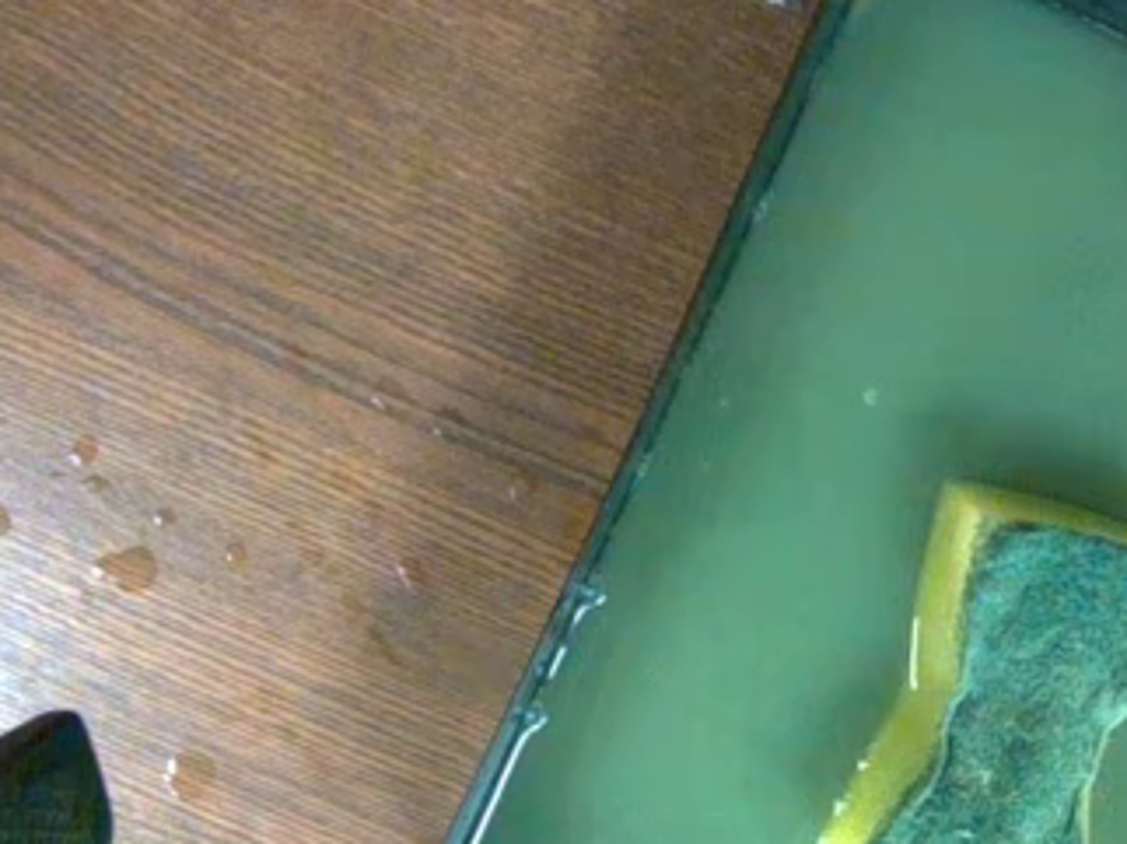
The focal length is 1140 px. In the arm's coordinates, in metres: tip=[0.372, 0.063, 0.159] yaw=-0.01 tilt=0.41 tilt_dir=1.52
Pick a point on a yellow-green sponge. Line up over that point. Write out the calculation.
Yellow-green sponge: at (1062, 604)
Where the gripper would land: (655, 481)
Offset right in the image ≈ 0.085 m
Offset up in the image ≈ -0.022 m
Image right, in the arm's axes = (cos(yaw), sin(yaw)) = (cos(-0.01), sin(-0.01)) = (1.000, -0.010)
Image up, in the arm's axes = (-sin(yaw), cos(yaw)) = (0.010, 1.000)
Move = offset right × image right + offset up × image up = 0.085 × (1.000, -0.010) + (-0.022) × (0.010, 1.000) = (0.085, -0.023) m
Goal = tip + move = (0.372, 0.063) + (0.085, -0.023) = (0.457, 0.040) m
Distance to move = √(0.085² + (-0.023)²) = 0.088 m
Lined up already (within 0.02 m)? 0.088 ≥ 0.02, so no
